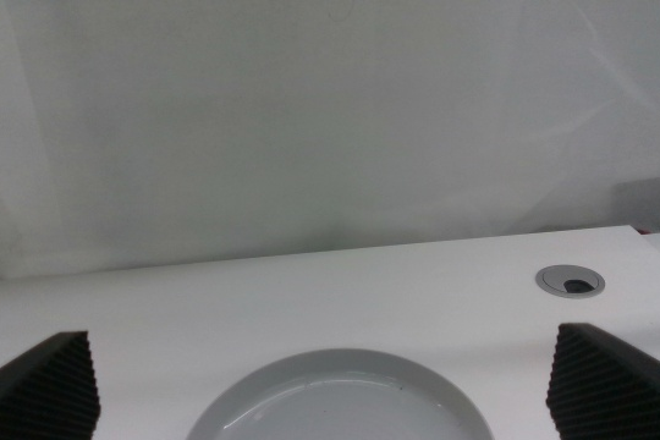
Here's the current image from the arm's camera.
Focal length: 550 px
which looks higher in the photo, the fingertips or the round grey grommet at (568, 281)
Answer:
The round grey grommet at (568, 281).
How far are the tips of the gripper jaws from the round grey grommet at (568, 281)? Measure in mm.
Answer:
447 millimetres.
